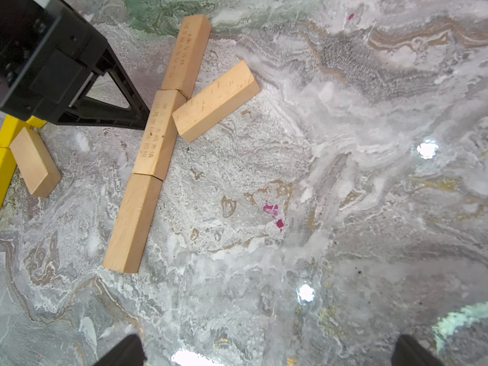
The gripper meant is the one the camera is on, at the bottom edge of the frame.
Q1. Which way, and how far, should the hand shift sideways to be centered on the wooden stem at pixel (157, 137)? Roughly is fine.
A1. Left 94 mm.

Q2. If you want to line up with the slanted tan block at pixel (217, 101), is it a left or a right move?
A2. Left.

Q3. If we only count the gripper's forward direction, how far is the slanted tan block at pixel (217, 101) from the fingertips? Roughly is fine.
A3. 159 mm.

